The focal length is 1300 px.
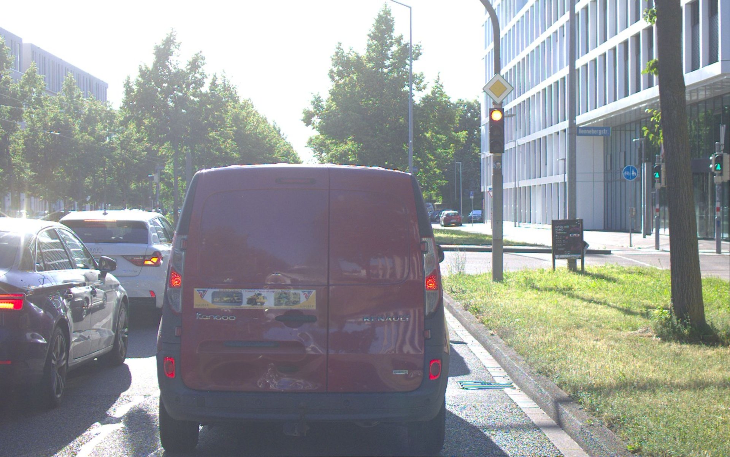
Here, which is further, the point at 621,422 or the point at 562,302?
the point at 562,302

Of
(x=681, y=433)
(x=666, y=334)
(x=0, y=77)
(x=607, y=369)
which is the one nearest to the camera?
(x=681, y=433)

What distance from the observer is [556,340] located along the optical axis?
13432 millimetres

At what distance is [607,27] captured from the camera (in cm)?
7567

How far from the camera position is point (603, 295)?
19894 millimetres

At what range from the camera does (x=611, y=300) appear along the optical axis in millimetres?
19380

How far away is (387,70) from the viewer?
67538mm

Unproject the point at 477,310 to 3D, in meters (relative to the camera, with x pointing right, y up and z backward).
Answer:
(1.58, -1.18, -17.88)

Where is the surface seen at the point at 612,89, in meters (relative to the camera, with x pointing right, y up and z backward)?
(14.02, 7.47, -73.07)

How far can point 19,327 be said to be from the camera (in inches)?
355

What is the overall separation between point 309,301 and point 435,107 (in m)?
59.2

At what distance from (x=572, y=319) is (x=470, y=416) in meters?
6.59

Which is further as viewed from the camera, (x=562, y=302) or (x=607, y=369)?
(x=562, y=302)

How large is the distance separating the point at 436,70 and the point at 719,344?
56857 millimetres

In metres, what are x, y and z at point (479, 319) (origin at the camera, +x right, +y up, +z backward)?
(1.50, -1.22, -16.78)

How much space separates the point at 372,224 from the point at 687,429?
2464mm

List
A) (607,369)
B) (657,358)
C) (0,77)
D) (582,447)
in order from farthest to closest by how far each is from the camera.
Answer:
(0,77), (657,358), (607,369), (582,447)

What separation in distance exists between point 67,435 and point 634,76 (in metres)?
61.8

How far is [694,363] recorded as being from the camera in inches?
462

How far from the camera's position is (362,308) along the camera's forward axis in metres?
7.45

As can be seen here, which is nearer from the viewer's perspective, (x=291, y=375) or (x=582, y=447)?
(x=291, y=375)

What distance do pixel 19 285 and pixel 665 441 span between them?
4509 millimetres

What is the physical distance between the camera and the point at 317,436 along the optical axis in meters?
7.48
